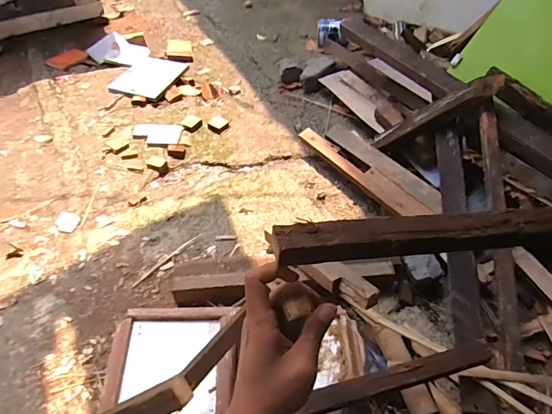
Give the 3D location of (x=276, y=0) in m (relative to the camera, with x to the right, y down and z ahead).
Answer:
(0.001, -1.120, 2.280)

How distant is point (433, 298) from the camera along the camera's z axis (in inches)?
42.44

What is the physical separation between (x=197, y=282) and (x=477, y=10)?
1.340 m

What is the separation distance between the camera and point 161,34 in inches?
81.58

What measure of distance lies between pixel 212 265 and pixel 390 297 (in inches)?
17.70

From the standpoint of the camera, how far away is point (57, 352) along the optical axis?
0.962 meters

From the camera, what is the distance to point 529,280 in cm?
99.0

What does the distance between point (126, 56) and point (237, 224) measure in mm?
1156

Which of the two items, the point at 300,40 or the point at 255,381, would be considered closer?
the point at 255,381

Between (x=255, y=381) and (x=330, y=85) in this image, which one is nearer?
(x=255, y=381)

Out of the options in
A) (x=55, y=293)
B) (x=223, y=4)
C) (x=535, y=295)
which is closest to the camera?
(x=535, y=295)

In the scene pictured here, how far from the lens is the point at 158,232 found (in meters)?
1.202

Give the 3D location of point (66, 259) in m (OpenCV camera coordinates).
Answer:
(-0.584, 0.147, 1.160)

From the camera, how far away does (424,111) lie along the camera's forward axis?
116.4 cm

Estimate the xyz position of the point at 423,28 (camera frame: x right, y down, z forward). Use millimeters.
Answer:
(602, -732, 1727)

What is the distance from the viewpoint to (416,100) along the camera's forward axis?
4.421 ft

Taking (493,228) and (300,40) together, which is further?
(300,40)

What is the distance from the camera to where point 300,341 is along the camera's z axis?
358 millimetres

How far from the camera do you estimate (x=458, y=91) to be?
1.101m

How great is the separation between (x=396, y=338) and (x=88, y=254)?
0.840 meters

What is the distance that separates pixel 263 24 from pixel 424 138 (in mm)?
1234

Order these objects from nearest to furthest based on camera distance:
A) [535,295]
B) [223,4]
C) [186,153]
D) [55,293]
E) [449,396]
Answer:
[449,396], [535,295], [55,293], [186,153], [223,4]

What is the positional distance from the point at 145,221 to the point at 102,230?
12.5 cm
